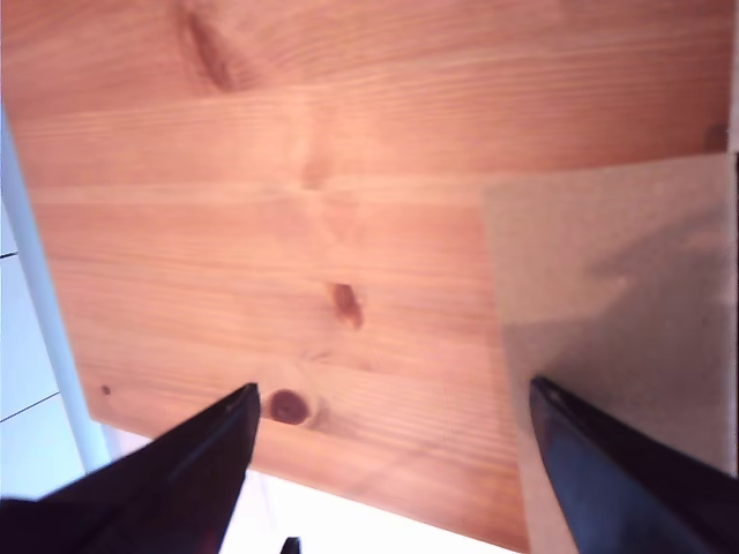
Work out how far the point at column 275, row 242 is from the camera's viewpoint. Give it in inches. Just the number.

10.9

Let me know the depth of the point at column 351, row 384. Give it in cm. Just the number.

27.8

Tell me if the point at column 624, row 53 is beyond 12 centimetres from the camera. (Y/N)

Y

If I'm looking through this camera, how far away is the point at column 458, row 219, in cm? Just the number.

22.3

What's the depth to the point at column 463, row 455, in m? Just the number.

0.256

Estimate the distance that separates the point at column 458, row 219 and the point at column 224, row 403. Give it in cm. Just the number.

13.8

